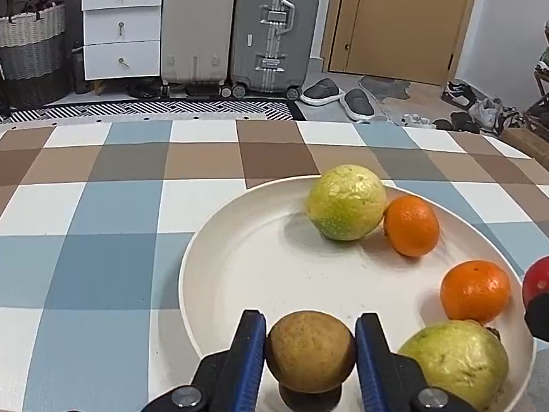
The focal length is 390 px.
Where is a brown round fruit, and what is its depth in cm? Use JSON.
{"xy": [310, 351], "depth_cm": 11.6}
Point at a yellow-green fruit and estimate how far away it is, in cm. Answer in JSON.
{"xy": [345, 202], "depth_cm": 26.2}
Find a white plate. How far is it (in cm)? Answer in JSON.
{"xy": [245, 269], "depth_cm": 25.2}
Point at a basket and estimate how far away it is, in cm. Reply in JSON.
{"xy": [28, 47], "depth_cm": 131.6}
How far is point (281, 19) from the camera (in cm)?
154.5
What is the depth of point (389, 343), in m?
0.224
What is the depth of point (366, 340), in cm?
10.5
